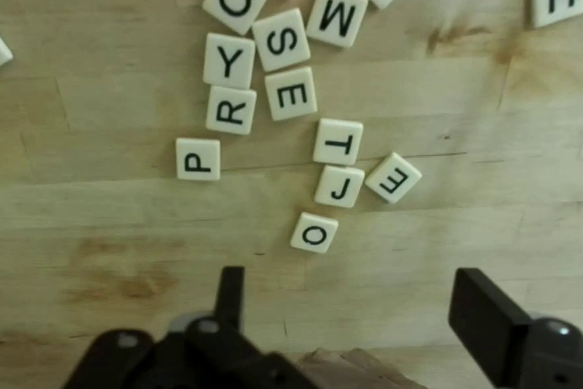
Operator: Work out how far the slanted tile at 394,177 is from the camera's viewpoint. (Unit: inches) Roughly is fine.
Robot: 9 inches
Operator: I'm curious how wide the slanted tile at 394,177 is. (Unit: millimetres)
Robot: 19 millimetres
